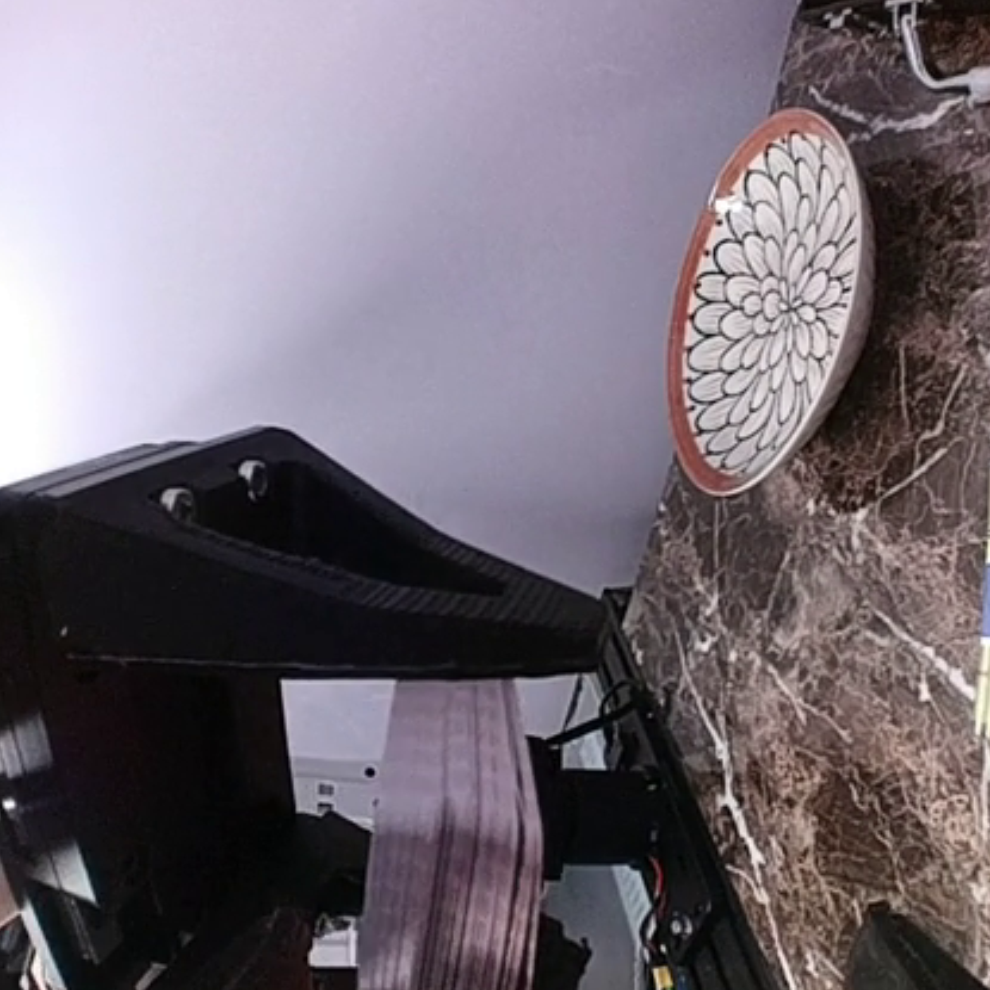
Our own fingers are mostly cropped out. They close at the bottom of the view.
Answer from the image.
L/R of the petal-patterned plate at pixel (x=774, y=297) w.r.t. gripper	right
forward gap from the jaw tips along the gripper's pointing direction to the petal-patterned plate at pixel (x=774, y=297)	38.6 cm
